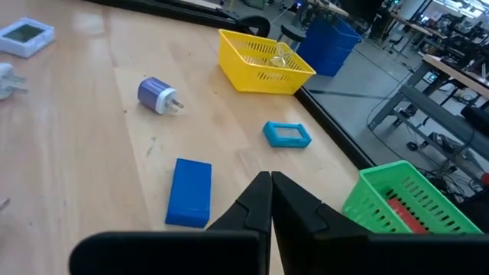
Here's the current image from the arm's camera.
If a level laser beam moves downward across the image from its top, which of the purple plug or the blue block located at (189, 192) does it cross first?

the purple plug

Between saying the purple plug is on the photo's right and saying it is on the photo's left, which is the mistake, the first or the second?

the first

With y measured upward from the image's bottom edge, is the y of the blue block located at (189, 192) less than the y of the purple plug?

yes

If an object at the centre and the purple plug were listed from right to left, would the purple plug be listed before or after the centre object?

after

